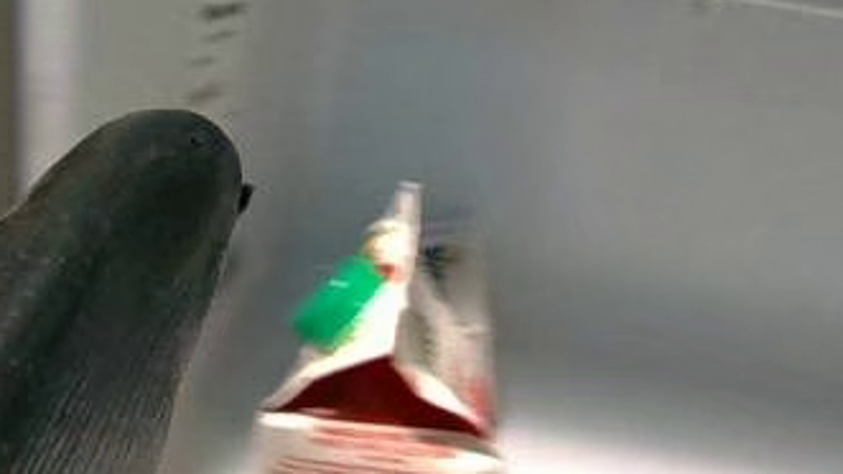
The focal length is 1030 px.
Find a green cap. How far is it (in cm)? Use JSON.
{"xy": [327, 317], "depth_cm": 27.9}
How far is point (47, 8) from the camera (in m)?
0.233
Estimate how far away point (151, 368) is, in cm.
8.0
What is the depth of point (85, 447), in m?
0.068
